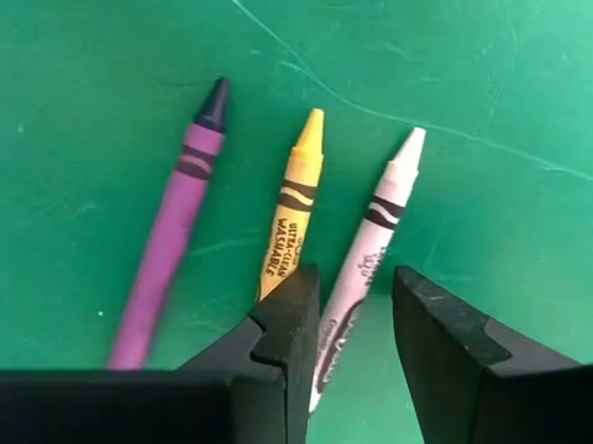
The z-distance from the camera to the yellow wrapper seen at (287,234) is 10.1 cm.
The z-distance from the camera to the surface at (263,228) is 10.5 cm.
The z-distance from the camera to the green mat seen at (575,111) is 10.2 cm.
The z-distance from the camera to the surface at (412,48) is 9.8 cm.
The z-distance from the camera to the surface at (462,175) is 10.4 cm.
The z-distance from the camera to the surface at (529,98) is 10.1 cm.
